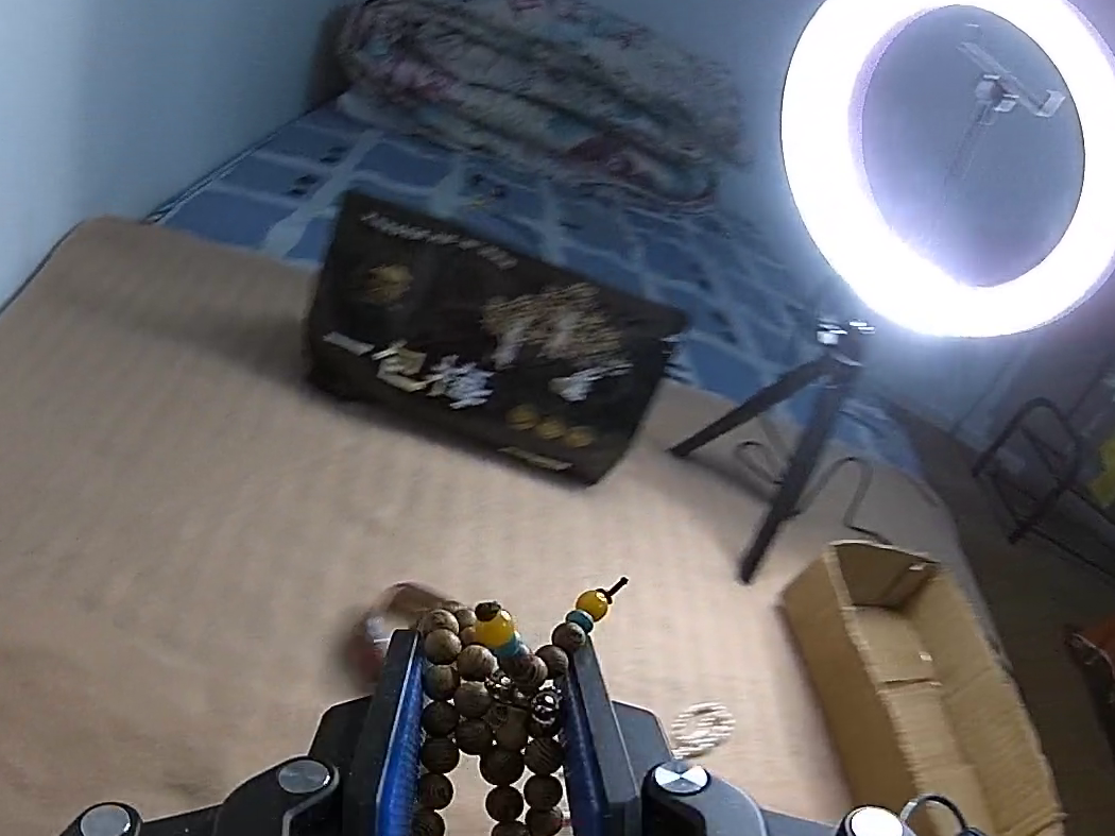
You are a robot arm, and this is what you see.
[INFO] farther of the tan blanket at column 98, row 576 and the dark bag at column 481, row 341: dark bag
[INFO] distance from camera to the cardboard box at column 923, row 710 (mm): 405
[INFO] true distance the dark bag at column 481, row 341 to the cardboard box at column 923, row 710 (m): 0.436
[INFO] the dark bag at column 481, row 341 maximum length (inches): 9.0
